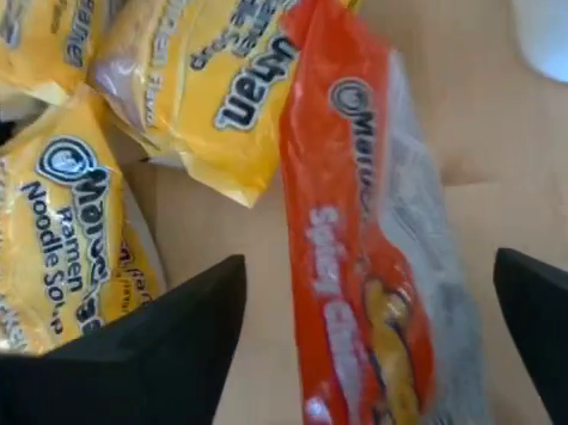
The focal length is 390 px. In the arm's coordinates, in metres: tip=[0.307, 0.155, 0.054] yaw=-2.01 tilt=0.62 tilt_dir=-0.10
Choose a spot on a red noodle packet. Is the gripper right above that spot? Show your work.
Red noodle packet: at (359, 245)
Going straight down, the gripper lands at: (367, 276)
Gap right in the image ~ 0.003 m
Gap up in the image ~ 0.004 m
Image right, in the arm's axes = (cos(yaw), sin(yaw)) = (cos(-2.01), sin(-2.01)) = (-0.425, -0.905)
Image up, in the arm's axes = (-sin(yaw), cos(yaw)) = (0.905, -0.425)
Move = gap right * image right + gap up * image up = 0.003 * (-0.425, -0.905) + 0.004 * (0.905, -0.425) = (0.002, -0.004) m
Goal = tip + move = (0.307, 0.155) + (0.002, -0.004) = (0.309, 0.151) m
Distance to move = sqrt(0.002**2 + (-0.004)**2) = 0.004 m
Lined up (within 0.02 m)? 0.004 < 0.02, so yes
